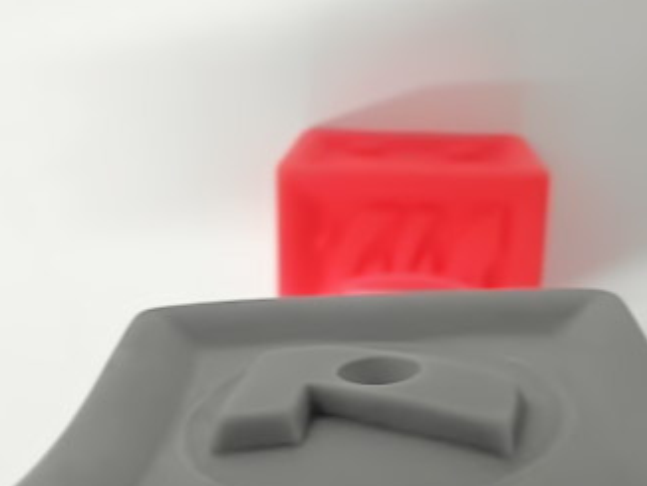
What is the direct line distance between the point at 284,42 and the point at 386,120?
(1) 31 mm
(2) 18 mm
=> 1
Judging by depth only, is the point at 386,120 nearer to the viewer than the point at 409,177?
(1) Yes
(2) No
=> 2
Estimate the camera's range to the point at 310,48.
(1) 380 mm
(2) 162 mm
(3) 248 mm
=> 3
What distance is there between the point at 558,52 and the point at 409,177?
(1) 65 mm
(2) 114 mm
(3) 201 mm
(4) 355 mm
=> 1
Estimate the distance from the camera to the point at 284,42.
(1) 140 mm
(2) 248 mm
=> 2
